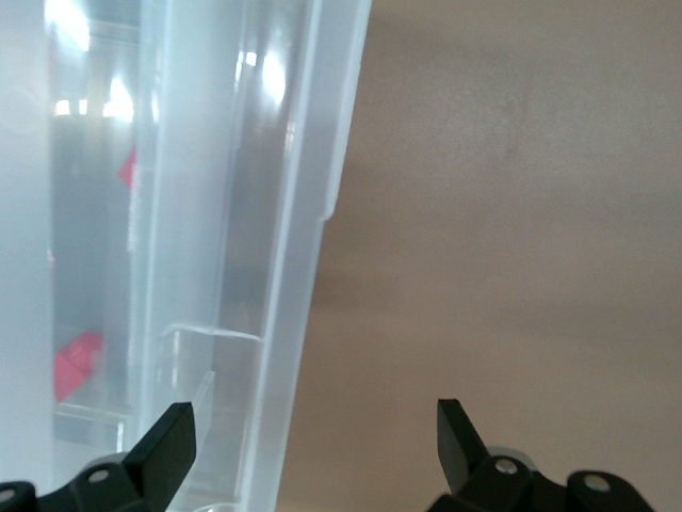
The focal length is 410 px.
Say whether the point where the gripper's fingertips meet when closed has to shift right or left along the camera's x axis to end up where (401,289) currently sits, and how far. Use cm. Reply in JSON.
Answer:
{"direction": "right", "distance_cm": 5.6}

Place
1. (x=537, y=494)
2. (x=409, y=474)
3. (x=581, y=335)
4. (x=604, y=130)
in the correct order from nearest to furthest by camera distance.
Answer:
(x=537, y=494) < (x=604, y=130) < (x=581, y=335) < (x=409, y=474)

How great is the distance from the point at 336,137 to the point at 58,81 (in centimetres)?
20.0

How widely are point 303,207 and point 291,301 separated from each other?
57mm

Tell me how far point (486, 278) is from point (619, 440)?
195mm

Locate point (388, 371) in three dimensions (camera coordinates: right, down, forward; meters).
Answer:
(0.037, 0.096, 0.346)

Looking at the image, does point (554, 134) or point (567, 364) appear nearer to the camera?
point (554, 134)

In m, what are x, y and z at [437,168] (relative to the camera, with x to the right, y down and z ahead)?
(0.069, -0.066, 0.303)

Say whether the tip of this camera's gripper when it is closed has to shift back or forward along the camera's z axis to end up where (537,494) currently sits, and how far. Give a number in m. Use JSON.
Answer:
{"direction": "back", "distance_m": 0.065}

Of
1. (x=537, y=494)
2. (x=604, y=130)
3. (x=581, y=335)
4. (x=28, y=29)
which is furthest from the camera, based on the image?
(x=581, y=335)

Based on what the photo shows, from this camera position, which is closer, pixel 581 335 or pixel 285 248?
pixel 285 248

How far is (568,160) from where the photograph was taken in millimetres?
300

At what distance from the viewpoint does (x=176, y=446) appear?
0.13 metres

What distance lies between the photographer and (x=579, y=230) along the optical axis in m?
0.31

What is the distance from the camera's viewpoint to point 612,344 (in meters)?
0.34

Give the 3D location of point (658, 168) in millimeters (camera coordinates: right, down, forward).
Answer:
(230, -66, 299)

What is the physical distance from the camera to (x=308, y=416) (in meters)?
0.36

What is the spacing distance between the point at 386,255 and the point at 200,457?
0.648 feet

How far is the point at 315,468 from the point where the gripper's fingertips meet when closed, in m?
0.25

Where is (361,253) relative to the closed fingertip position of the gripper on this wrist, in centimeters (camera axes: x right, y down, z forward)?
(2.5, -6.3, 15.7)

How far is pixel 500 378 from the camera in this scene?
1.134ft

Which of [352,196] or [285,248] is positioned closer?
[285,248]

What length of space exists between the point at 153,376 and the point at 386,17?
301mm

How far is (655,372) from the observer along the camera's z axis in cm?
34.1

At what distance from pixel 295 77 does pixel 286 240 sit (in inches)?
4.45

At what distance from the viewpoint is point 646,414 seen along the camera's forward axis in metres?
0.35

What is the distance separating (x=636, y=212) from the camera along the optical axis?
1.010ft
